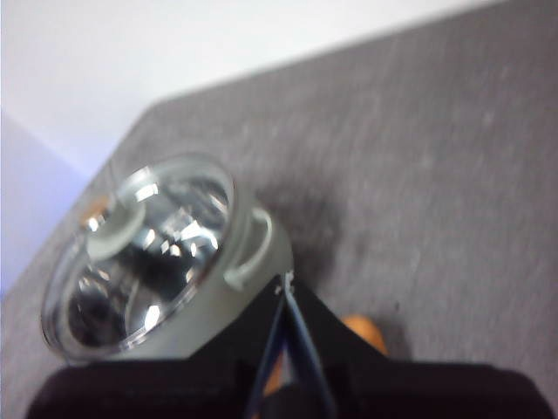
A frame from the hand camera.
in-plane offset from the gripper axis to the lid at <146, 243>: left: 17.3 cm, down: 14.6 cm
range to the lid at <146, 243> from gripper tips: 39.7 cm
